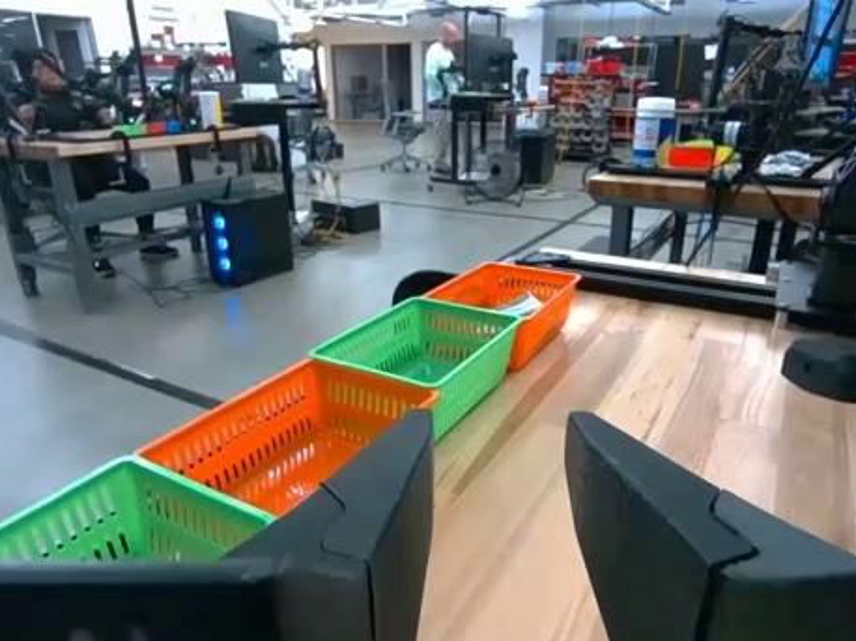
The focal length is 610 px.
The gripper's remaining advance to be level with the green basket at <133, 514> is 174 millimetres.
Relative to the end effector, the green basket at <133, 514> falls on the left.
